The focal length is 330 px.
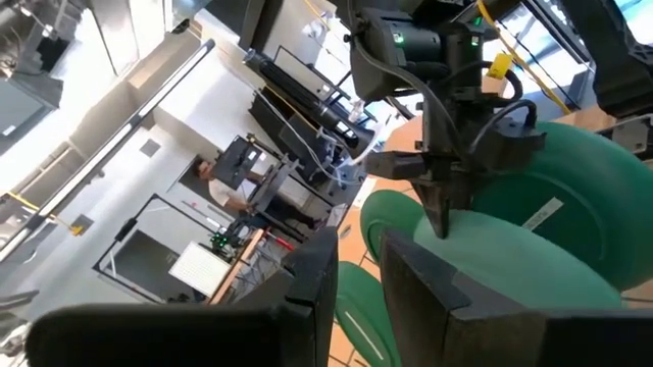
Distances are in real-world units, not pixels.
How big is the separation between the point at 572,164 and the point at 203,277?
10.086 feet

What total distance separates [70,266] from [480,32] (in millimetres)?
4666

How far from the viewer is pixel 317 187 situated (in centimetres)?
375.0

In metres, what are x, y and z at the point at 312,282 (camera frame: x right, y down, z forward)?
(-0.003, 0.020, 0.068)

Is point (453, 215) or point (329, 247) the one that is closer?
point (329, 247)

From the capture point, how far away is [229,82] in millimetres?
4196

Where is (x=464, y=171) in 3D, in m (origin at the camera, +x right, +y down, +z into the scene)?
(0.120, -0.013, 0.292)

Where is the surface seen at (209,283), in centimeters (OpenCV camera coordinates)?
(-106.4, 86.9, 293.1)

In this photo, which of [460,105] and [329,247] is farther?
[460,105]

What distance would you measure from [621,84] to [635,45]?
48 mm

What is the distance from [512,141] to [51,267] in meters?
4.757

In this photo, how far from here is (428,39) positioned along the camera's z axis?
0.282m

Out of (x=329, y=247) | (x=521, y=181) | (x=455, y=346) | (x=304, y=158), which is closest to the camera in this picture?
(x=455, y=346)

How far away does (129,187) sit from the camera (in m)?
3.964

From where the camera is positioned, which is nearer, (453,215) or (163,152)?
(453,215)

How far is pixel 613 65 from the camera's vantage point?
43.4 centimetres

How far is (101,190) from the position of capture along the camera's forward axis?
12.713 ft

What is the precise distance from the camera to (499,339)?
0.044 meters

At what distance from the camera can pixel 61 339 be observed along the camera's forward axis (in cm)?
3.6

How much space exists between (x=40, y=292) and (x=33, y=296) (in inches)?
2.81

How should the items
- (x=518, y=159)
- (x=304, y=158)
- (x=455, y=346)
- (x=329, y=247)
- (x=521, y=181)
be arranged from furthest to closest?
1. (x=304, y=158)
2. (x=521, y=181)
3. (x=518, y=159)
4. (x=329, y=247)
5. (x=455, y=346)

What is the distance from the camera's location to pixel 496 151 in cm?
26.2

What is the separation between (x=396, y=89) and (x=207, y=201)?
3.919 metres
